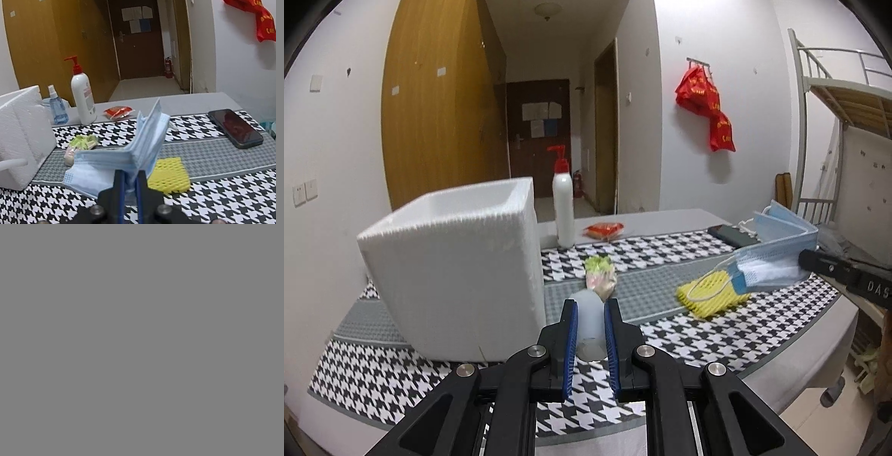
The depth of the dark phone located at <235, 128> is 36.8 cm.
In terms of distance to the camera, between the white pump bottle located at <83, 97> and the black-and-white houndstooth cloth located at <230, 201> the larger belongs to the white pump bottle.
Between point <7, 49> and point <126, 156>, the one that comes first in depth is point <126, 156>.
Measured from the camera, the farther of point <18, 178> and point <267, 130> is point <267, 130>.
